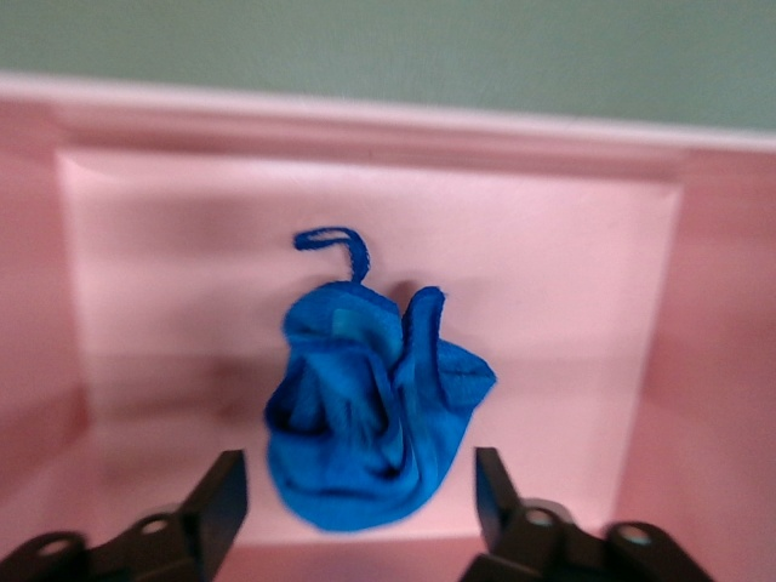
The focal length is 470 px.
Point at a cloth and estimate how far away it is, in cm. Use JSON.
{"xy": [370, 411], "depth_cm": 20.3}
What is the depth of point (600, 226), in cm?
24.0
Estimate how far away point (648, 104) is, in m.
0.226
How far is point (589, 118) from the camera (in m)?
0.225
